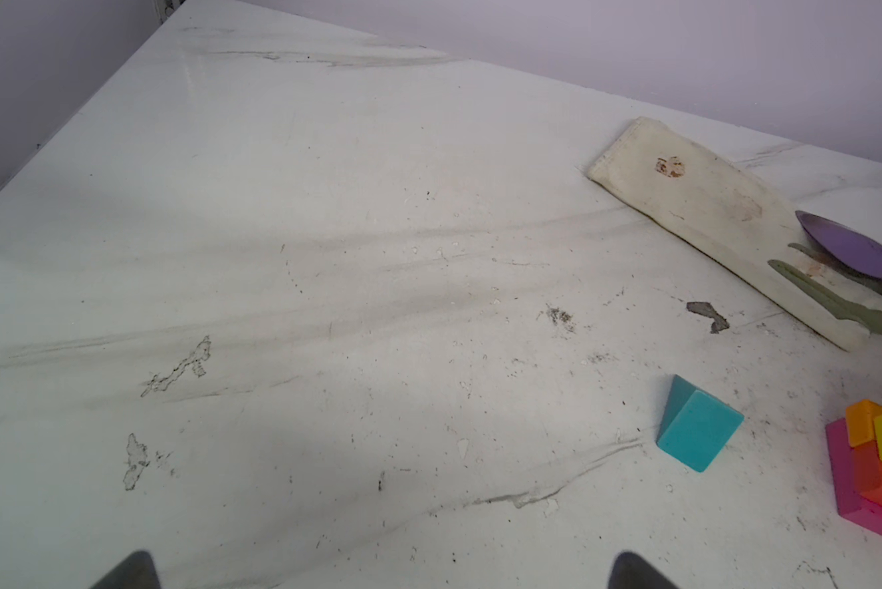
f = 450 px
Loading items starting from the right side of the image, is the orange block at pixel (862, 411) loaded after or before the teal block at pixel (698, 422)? before
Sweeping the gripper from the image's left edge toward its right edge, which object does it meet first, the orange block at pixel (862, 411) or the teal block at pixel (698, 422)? the teal block
